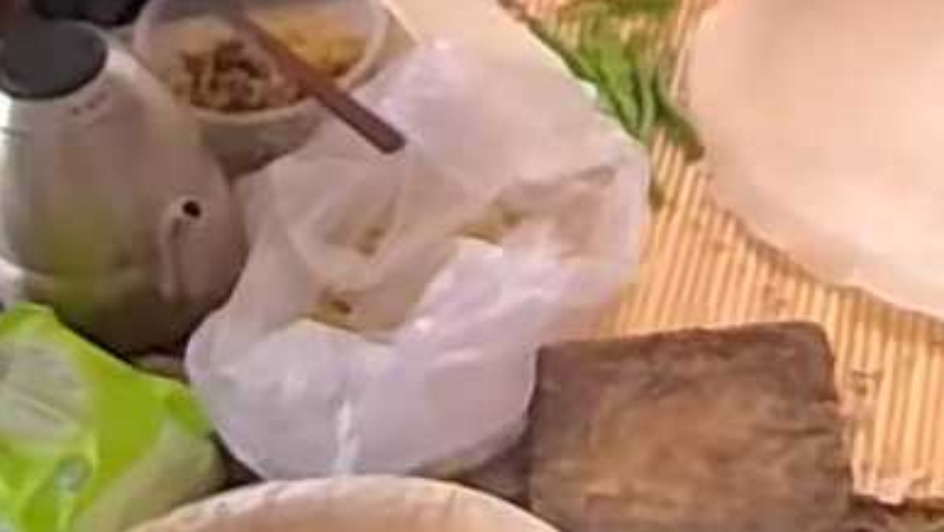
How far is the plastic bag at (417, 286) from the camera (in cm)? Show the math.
Edges: (247, 225), (648, 225)
Real size ≈ 19.7 cm
Size in pixels = 648 - 247 = 401 px
Focal length ≈ 1730 px
Depth = focal length · real size / size in pixels = 1730 · 19.7 / 401 = 85.0 cm
